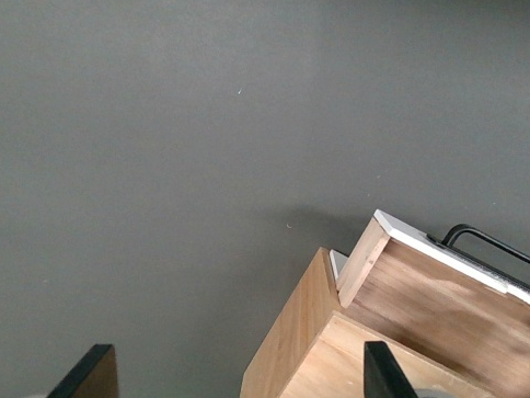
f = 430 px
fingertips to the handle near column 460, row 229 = 37.4 centimeters
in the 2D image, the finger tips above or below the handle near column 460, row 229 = below
